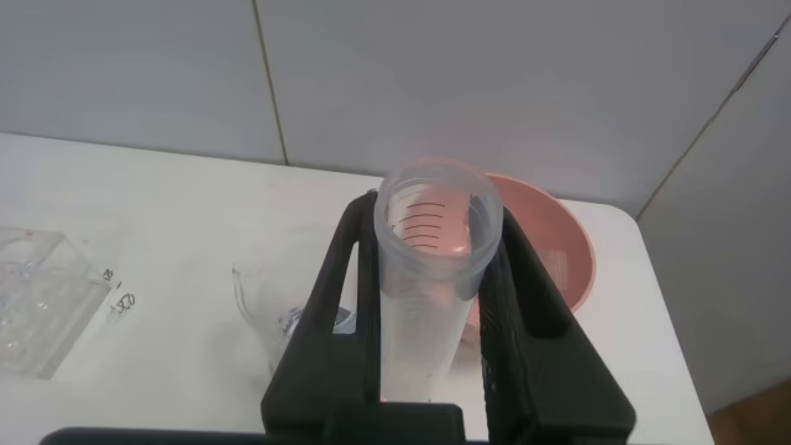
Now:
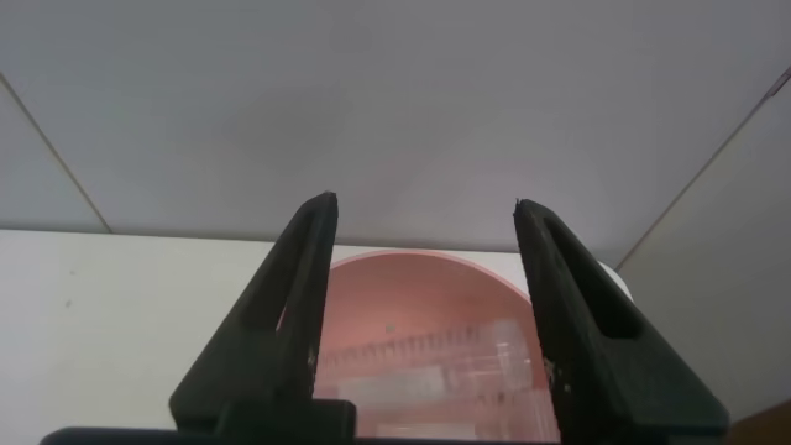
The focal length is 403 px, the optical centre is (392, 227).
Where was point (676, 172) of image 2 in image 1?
[672, 143]
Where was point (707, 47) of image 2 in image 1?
[683, 60]
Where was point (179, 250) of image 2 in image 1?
[333, 180]
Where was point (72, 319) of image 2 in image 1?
[277, 212]
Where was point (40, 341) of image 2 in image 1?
[262, 221]
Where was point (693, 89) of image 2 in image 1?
[678, 86]
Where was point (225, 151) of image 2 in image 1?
[376, 115]
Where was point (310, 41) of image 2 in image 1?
[441, 51]
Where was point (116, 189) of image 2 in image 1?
[303, 137]
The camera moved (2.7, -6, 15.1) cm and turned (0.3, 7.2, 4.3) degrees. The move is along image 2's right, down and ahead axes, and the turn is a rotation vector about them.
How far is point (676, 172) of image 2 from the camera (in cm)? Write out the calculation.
Same point in image 1: (672, 143)
Lens distortion: small
Corrected for the turn = (672, 143) rotated by (-0.3, -7.2, -4.3) degrees = (596, 134)
Disparity in x = 596 - 676 = -80 px
Pixels from centre = 596 - 392 = 204 px
Depth = (focal length * move right - pixels from centre * move ahead) / disparity = (403 * 2.7 - 204 * 15.1) / (-80) = (1088.1 - 3080.4) / (-80) = -1992.3 / (-80) = 24.9 cm
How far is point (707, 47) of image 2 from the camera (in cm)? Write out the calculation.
Same point in image 1: (683, 60)
Lens distortion: small
Corrected for the turn = (683, 60) rotated by (-0.3, -7.2, -4.3) degrees = (600, 57)
Disparity in x = 600 - 707 = -107 px
Pixels from centre = 600 - 392 = 208 px
Depth = (focal length * move right - pixels from centre * move ahead) / disparity = (403 * 2.7 - 208 * 15.1) / (-107) = (1088.1 - 3140.8) / (-107) = -2052.7 / (-107) = 19.2 cm
